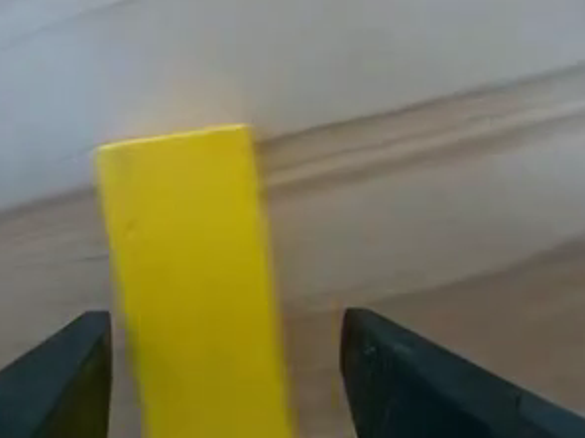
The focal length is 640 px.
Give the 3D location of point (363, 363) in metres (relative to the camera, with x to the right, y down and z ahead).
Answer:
(0.010, 0.022, 0.098)

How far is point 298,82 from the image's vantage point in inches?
4.26

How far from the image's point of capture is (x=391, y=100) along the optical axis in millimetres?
109

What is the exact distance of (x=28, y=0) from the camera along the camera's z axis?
0.104m

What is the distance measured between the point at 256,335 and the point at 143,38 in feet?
0.173

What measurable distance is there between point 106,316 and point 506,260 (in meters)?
0.067

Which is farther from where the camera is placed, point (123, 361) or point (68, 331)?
point (123, 361)

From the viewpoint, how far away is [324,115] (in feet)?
0.359

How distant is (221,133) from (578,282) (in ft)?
0.213

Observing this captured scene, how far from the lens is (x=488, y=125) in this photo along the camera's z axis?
111 mm

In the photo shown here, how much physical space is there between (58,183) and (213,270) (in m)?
0.033

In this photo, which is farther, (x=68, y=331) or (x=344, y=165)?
(x=344, y=165)

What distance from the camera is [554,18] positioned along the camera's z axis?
10.8 centimetres

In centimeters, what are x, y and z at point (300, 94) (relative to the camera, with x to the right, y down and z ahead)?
(0.1, -2.1, 10.9)

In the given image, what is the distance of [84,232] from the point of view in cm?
11.1

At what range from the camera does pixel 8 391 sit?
7.0cm
